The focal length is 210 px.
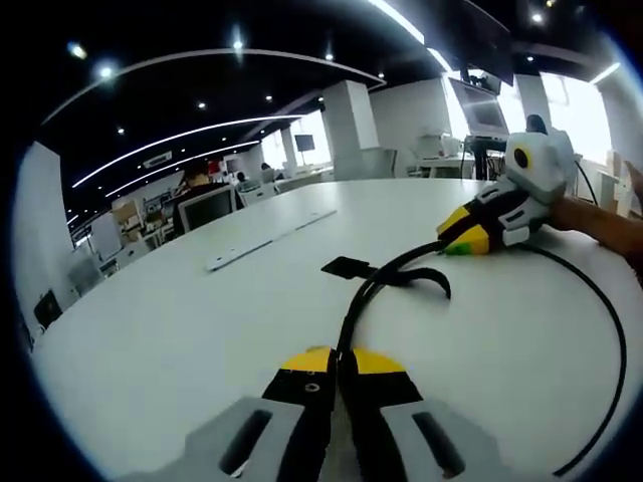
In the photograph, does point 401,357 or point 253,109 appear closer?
point 401,357

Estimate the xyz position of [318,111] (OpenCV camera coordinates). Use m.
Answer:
(-0.524, -3.776, 5.050)

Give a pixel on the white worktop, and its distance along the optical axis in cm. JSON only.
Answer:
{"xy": [171, 331], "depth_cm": 16.2}

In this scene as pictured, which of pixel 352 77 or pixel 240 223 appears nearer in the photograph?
pixel 240 223

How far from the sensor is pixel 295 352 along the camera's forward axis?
13.3 centimetres

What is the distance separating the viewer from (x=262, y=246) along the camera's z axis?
34.6cm

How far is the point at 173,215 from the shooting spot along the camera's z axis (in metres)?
1.101

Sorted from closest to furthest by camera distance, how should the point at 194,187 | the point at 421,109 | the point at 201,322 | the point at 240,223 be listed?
the point at 201,322 < the point at 240,223 < the point at 194,187 < the point at 421,109

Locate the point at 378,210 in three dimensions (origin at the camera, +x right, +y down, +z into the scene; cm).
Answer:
(8.0, -7.3, 41.3)

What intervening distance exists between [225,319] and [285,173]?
3185 mm

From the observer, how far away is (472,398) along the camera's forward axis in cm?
7.3

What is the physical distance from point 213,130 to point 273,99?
6.587 feet

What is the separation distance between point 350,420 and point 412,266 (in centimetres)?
15.8

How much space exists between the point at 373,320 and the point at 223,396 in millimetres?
122

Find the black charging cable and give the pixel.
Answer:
[354,311]

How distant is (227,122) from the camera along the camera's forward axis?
4054 millimetres

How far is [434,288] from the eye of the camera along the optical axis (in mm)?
168

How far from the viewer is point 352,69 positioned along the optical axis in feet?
9.482

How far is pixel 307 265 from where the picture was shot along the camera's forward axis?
0.828ft
